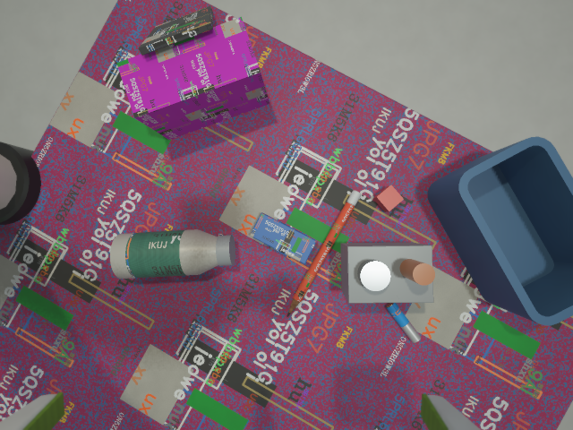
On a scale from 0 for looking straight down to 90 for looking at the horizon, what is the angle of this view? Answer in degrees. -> About 3 degrees
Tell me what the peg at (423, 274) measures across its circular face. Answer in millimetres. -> About 17 millimetres
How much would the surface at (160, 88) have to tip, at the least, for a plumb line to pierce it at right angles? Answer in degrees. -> About 0 degrees
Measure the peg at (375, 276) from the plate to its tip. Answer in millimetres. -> About 16 millimetres
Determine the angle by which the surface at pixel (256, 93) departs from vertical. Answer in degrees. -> About 0 degrees
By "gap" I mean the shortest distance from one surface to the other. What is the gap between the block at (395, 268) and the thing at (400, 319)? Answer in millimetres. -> About 11 millimetres
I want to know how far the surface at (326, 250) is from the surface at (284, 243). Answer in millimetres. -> About 44 millimetres
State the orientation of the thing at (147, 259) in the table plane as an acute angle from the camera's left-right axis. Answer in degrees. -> About 3 degrees
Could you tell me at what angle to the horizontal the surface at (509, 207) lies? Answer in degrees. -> About 0 degrees
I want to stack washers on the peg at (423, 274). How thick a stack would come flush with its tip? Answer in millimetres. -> About 37 millimetres
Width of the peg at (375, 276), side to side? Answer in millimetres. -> About 25 millimetres
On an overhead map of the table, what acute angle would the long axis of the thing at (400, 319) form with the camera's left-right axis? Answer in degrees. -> About 53 degrees
